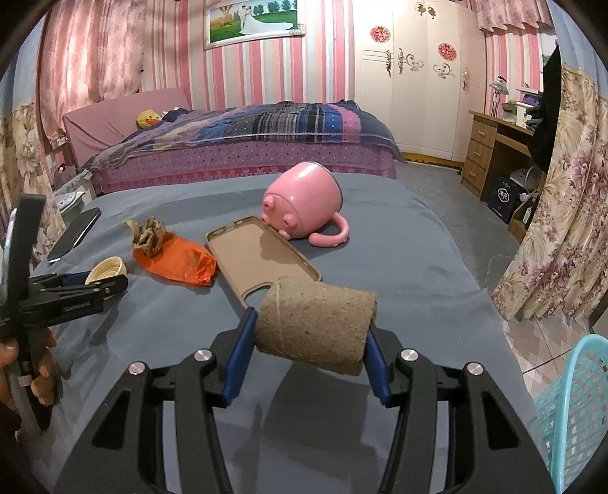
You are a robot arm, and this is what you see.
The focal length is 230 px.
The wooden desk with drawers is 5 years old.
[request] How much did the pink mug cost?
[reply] I can't tell the mug's price from the photo.
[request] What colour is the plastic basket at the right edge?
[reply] Light blue
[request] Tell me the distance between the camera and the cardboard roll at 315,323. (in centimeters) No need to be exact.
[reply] 10cm
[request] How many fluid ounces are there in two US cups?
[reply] 16 fluid ounces
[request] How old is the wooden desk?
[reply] The wooden desk is 5 years old.
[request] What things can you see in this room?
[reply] I can see a cardboard roll held by a gripper, a pink mug, a phone case, an orange item, a bed, a wardrobe, a wooden desk, curtains and a plastic basket.
